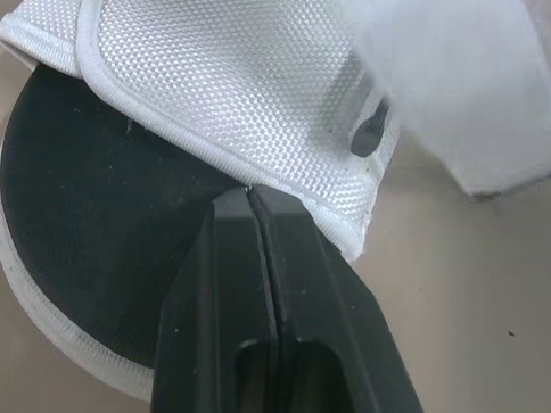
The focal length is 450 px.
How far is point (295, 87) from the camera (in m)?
0.11
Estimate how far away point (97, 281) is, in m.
0.10
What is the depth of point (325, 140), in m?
0.11
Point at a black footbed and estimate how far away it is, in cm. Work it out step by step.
Position in the image: (107, 201)
Endpoints: (44, 293), (150, 132)
Apparent size = √((150 − 44)² + (293 − 132)²) = 193 px
True size ≈ 4.3 cm
Depth = focal length × true size / apparent size = 450 × 4.3 / 193 = 10.0 cm
